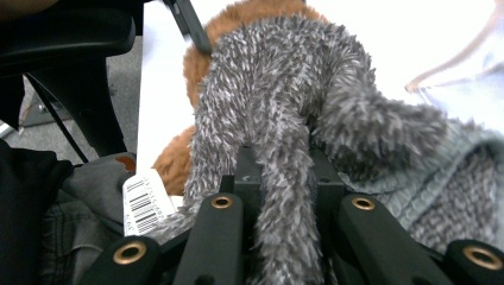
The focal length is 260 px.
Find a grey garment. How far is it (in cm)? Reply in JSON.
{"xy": [279, 101], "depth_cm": 9.2}
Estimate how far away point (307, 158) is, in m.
0.081
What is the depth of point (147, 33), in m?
0.375
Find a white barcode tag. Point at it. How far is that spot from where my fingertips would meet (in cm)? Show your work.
Where the fingertips would meet: pixel (272, 157), depth ≈ 11.2 cm
White barcode tag: pixel (145, 201), depth ≈ 23.8 cm
Forward = object depth − fingertip depth = 23.8 − 11.2 = 12.6 cm
Right of the fingertips ≈ -10.7 cm
Down from the fingertips ≈ 4.8 cm
Straight-line distance = √(forward² + right² + down²) = √(12.6² + (-10.7)² + 4.8²) = 17.2 cm
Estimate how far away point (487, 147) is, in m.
0.088
